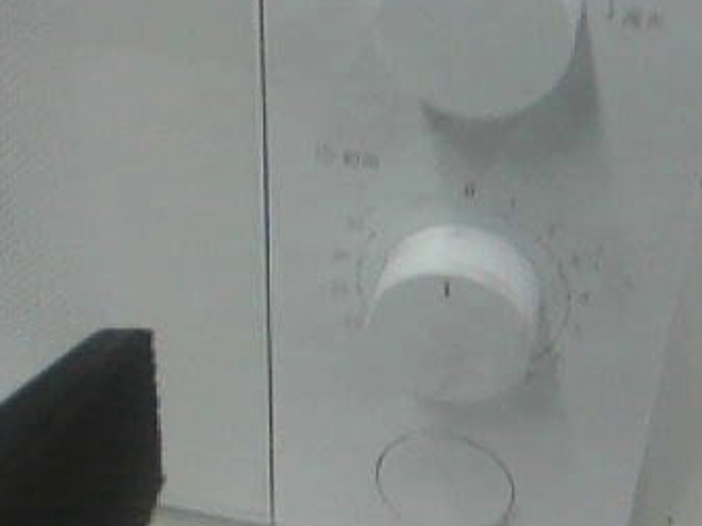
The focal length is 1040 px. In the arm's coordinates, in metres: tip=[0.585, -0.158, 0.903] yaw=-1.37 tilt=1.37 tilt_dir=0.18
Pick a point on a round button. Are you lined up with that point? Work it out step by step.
Round button: pixel (446, 483)
Going straight down, the gripper lands: below the image
Gap right in the image ≈ 0.013 m
Gap up in the image ≈ 0.094 m
Image right, in the arm's axes = (cos(yaw), sin(yaw)) = (cos(-1.37), sin(-1.37)) = (0.199, -0.980)
Image up, in the arm's axes = (-sin(yaw), cos(yaw)) = (0.980, 0.199)
Move = gap right × image right + gap up × image up = 0.013 × (0.199, -0.980) + 0.094 × (0.980, 0.199) = (0.095, 0.006) m
New position = tip + move = (0.585, -0.158) + (0.095, 0.006) = (0.680, -0.152) m
Distance to move = √(0.095² + 0.006²) = 0.095 m
Lined up (within 0.02 m)? 0.095 ≥ 0.02, so no
